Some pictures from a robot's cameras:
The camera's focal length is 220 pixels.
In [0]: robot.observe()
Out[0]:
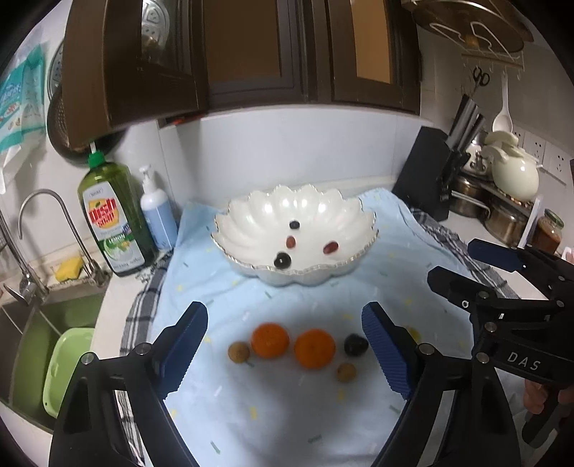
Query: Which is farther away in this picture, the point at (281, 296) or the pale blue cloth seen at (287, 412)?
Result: the point at (281, 296)
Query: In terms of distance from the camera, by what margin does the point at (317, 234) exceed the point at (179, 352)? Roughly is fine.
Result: 36 cm
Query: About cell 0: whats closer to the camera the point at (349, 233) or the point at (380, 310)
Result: the point at (380, 310)
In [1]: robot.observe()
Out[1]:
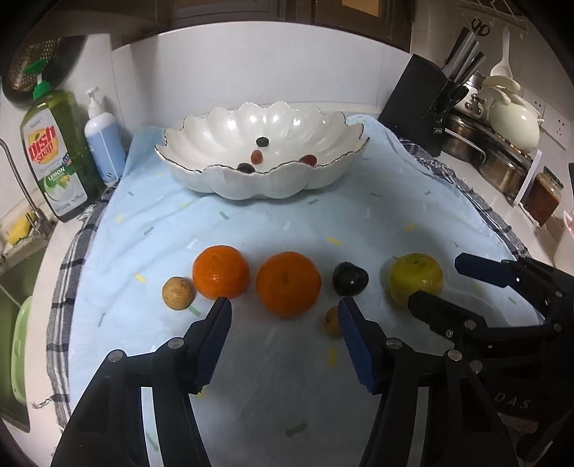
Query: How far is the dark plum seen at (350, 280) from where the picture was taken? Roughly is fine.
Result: 16 cm
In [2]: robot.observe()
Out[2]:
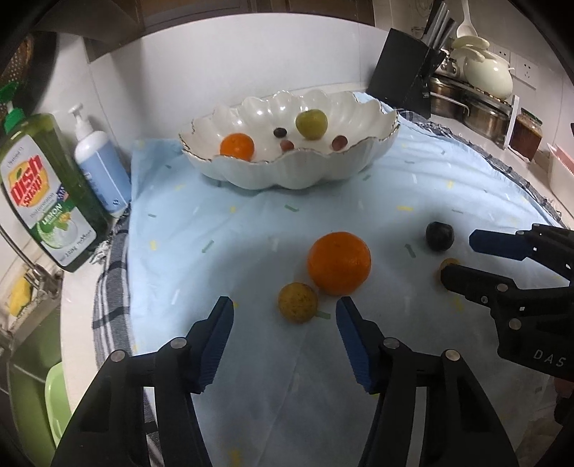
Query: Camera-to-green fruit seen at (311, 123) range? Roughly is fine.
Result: 28 cm
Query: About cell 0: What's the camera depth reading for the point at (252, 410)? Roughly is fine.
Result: 18 cm
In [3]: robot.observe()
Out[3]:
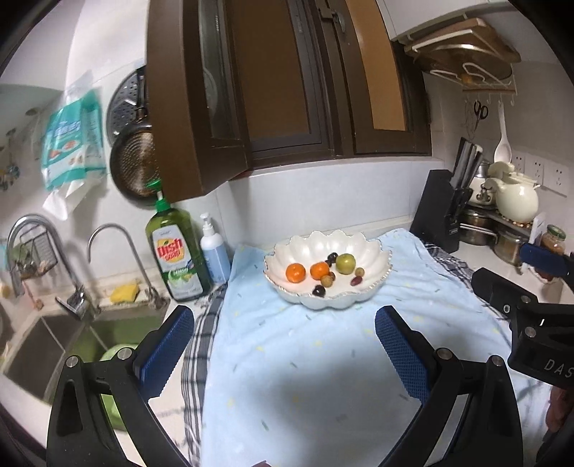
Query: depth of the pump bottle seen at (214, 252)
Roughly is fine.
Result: 51 cm
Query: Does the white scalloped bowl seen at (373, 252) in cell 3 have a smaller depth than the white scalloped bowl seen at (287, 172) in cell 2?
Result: no
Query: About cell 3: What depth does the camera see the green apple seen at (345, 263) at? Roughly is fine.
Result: 49 cm
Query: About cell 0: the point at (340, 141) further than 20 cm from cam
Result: yes
